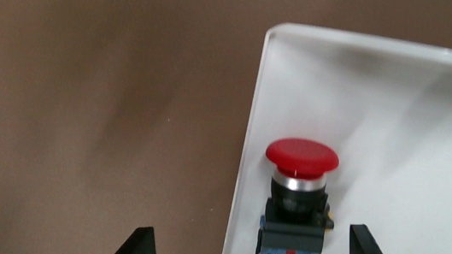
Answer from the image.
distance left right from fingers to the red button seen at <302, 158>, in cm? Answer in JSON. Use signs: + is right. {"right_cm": 2.5}
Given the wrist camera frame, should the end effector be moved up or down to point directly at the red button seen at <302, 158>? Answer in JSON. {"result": "up"}
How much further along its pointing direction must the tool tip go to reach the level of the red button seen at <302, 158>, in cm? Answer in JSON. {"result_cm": 1.5}
